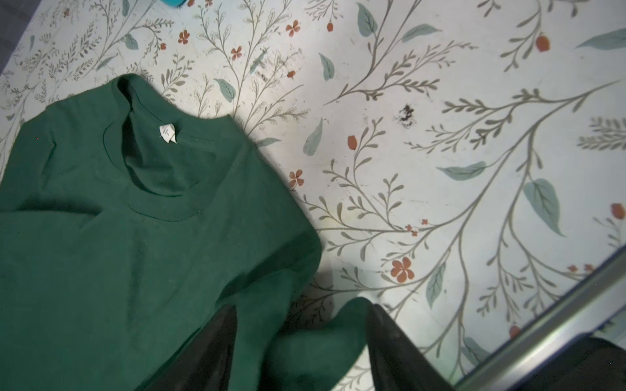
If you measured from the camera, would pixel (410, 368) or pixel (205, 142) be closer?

pixel (410, 368)

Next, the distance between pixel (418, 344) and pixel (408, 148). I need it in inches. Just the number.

5.1

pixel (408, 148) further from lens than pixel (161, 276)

no

